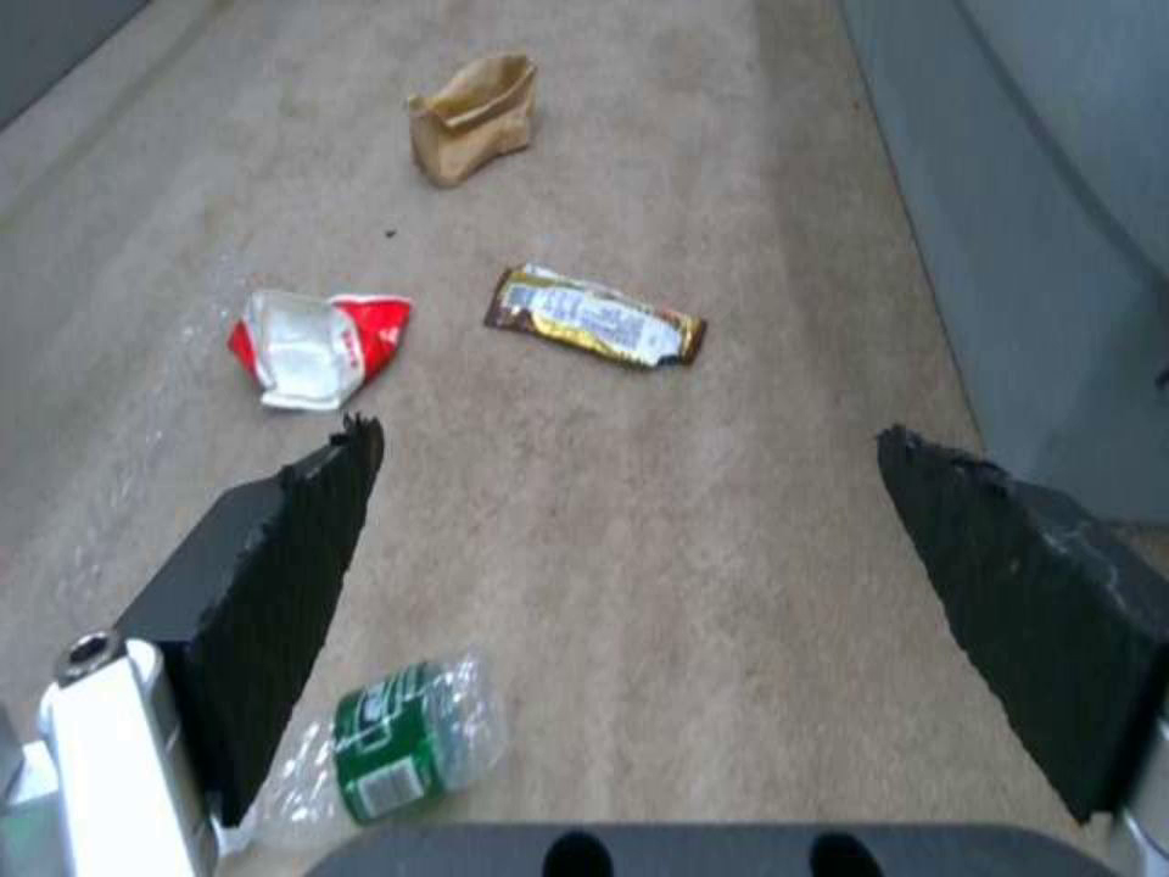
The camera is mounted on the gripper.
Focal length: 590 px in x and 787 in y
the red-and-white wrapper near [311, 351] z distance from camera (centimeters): 53.4
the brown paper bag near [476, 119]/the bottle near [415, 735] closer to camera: bottle
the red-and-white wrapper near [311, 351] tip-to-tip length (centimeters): 14.7
